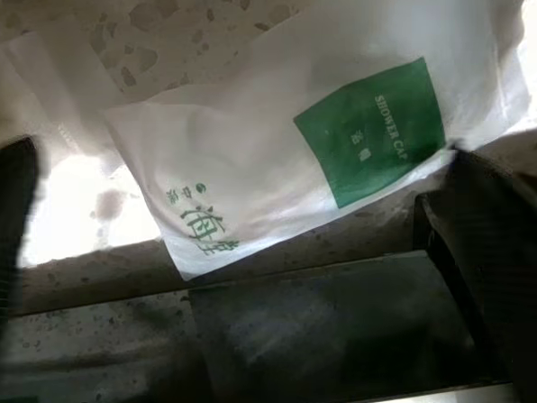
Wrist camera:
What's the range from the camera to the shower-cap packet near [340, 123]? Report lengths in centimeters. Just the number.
11.8

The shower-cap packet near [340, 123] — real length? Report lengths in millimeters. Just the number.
89

